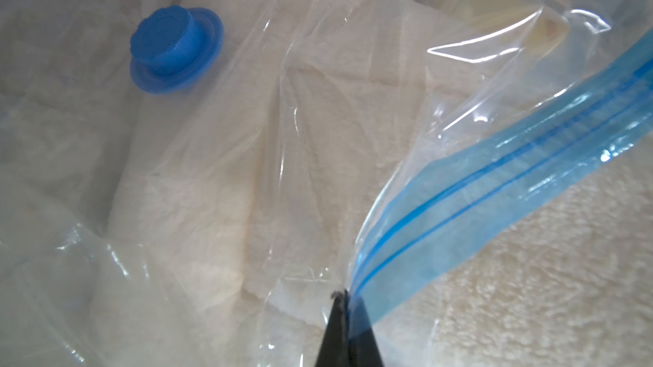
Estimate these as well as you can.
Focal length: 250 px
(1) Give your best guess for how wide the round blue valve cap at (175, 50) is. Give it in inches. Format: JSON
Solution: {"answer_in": 2.2}
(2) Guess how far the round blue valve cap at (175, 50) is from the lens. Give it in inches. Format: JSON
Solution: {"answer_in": 6.2}
